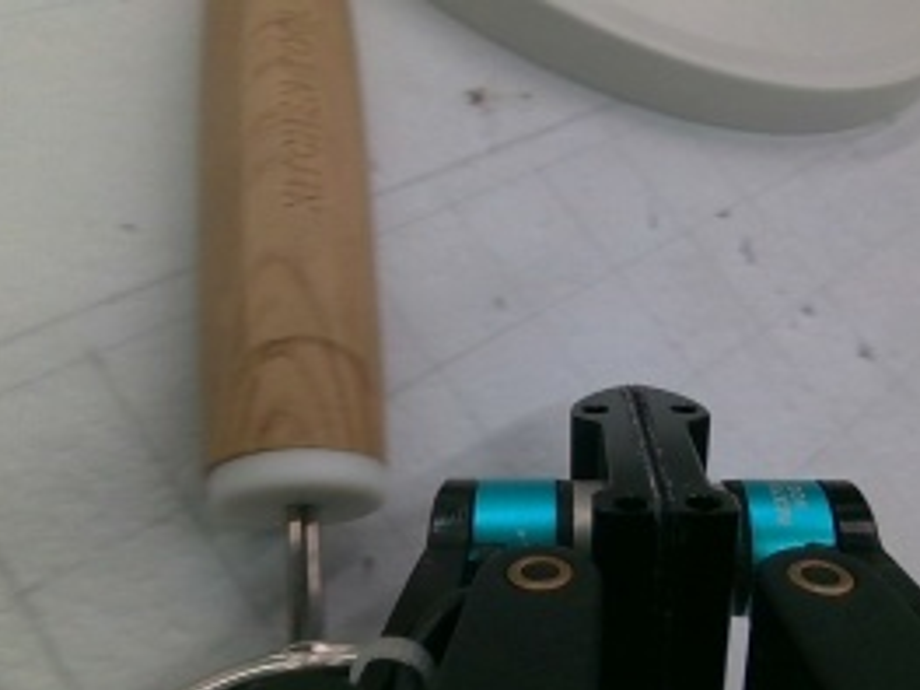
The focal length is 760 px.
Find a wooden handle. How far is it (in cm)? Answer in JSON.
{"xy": [288, 246], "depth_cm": 9.8}
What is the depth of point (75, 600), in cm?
8.8
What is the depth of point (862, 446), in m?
0.14
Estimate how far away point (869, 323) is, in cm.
15.5
